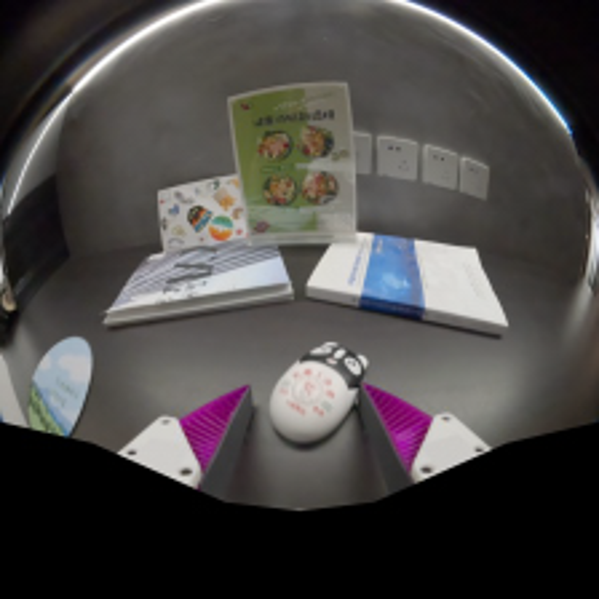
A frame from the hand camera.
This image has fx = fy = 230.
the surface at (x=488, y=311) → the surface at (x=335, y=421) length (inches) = 10.6
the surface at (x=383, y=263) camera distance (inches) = 13.8
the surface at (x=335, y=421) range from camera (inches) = 5.7
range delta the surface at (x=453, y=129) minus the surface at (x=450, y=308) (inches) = 2.3
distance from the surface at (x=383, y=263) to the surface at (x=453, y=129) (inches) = 15.0
